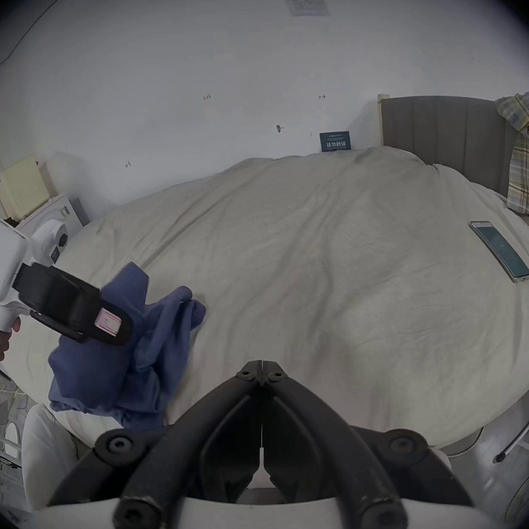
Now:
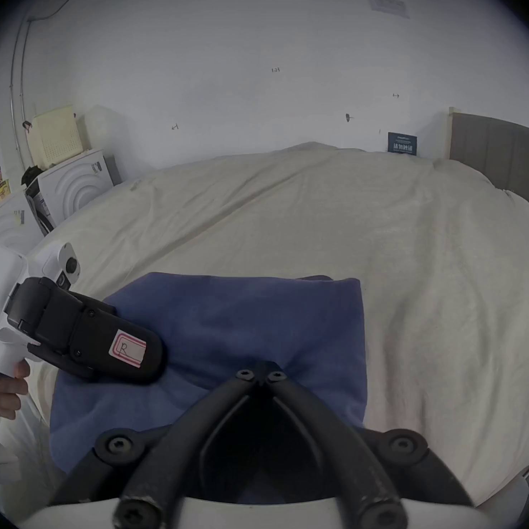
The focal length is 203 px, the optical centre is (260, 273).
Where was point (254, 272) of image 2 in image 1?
[169, 293]
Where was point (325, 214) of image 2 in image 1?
[225, 240]
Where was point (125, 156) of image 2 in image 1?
[89, 197]
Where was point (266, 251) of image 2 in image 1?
[178, 277]
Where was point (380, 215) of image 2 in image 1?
[267, 230]
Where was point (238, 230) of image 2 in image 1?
[166, 264]
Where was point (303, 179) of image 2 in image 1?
[221, 208]
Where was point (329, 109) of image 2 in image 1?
[260, 124]
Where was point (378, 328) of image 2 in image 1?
[229, 318]
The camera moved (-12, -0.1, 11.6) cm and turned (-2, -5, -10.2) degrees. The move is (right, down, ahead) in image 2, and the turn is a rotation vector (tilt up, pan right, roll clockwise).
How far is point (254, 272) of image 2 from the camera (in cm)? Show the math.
Match in image 1: (169, 293)
Lens distortion: too large to triangulate
Depth ≈ 21.3 cm
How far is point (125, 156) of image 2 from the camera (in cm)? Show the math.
Match in image 1: (89, 197)
Lens distortion: too large to triangulate
Depth ≈ 112.9 cm
